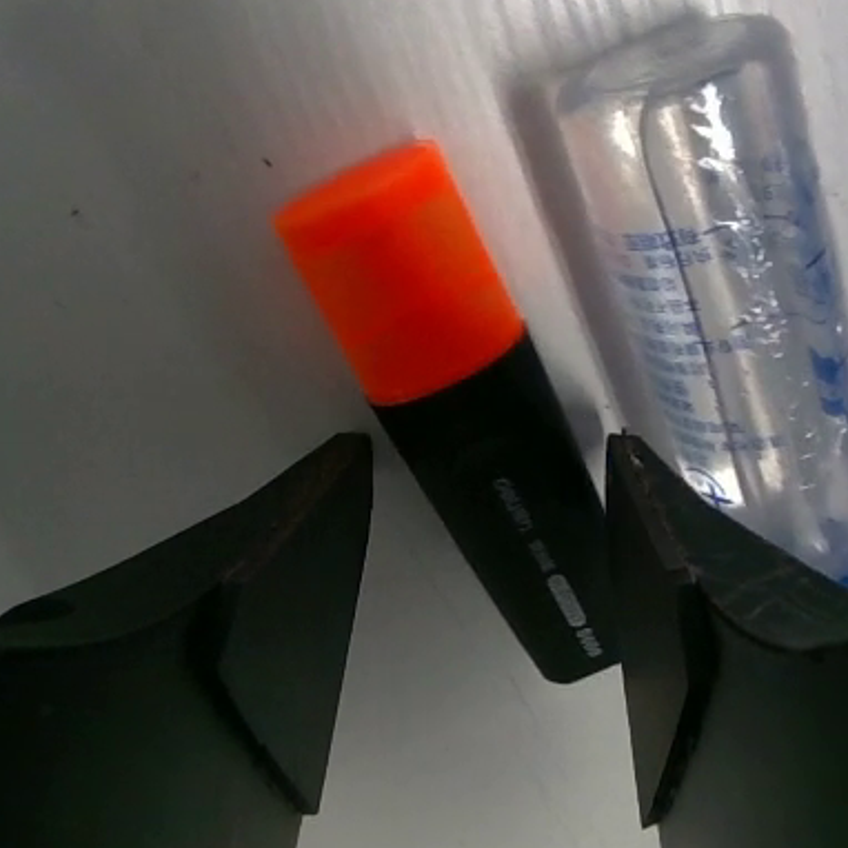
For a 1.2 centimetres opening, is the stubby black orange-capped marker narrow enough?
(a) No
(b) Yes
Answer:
a
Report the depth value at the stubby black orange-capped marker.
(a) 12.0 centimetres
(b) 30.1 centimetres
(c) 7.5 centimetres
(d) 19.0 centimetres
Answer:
a
